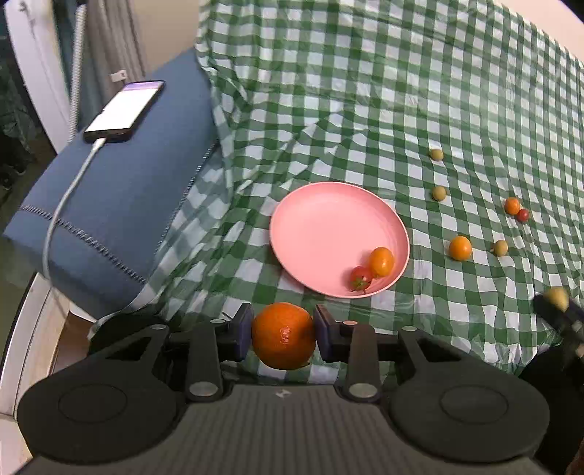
### The pink plate: how wide?
a) 19.6 centimeters
b) 11.3 centimeters
a

### Estimate the true distance between the blue cushion at (120,210) and the pink plate at (325,228).
a) 27.6 centimeters
b) 17.5 centimeters
a

### what depth is the phone at
a) 13.5 centimeters
b) 56.5 centimeters
c) 6.6 centimeters
d) 27.6 centimeters
d

### Depth-wise, the orange fruit at (283,330) or the blue cushion: which comes first?
a) the orange fruit
b) the blue cushion
a

